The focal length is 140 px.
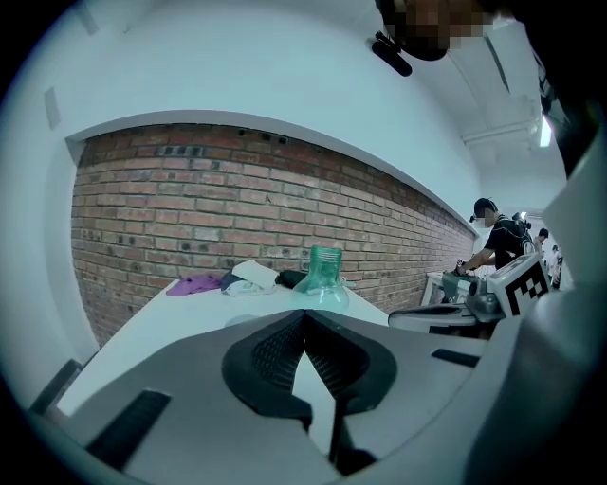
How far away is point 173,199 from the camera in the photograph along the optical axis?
1.545 feet

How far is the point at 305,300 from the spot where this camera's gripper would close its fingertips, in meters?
0.172

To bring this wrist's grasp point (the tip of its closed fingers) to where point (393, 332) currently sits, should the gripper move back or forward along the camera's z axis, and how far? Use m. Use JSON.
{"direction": "back", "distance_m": 0.044}

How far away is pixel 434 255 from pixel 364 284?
1042 mm

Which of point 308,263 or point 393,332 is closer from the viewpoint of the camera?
point 393,332

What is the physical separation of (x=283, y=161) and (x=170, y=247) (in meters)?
0.629

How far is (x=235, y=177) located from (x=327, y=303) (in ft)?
1.936

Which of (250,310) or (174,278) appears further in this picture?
(174,278)

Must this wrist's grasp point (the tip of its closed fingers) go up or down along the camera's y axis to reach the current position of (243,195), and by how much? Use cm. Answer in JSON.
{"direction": "up", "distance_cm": 24.7}

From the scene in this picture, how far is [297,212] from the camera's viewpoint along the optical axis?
660 millimetres

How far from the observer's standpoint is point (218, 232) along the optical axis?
1.818 feet

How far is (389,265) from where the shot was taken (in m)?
0.919

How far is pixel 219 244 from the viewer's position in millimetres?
560

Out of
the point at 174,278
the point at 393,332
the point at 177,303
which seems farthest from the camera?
the point at 174,278

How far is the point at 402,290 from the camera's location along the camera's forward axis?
1.023m

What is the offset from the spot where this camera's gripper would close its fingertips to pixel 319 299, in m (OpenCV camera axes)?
(0.023, 0.059, 0.152)

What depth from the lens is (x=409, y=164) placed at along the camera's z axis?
2.376 ft

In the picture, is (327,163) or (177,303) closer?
(177,303)

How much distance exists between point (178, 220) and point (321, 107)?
0.781 m

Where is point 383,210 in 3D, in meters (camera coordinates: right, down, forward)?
(0.518, -0.194, 0.845)

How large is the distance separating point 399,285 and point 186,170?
1517 mm

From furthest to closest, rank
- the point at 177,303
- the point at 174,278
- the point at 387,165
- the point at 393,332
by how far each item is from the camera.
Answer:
the point at 387,165 > the point at 174,278 > the point at 177,303 > the point at 393,332

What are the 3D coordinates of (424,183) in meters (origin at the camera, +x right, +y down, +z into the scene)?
(0.857, -0.408, 0.799)

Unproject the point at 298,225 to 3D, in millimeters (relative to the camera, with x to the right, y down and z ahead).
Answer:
(-22, -71, 668)

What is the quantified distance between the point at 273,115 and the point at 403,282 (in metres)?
1.369

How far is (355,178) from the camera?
74.8 centimetres

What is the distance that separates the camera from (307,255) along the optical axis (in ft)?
2.295
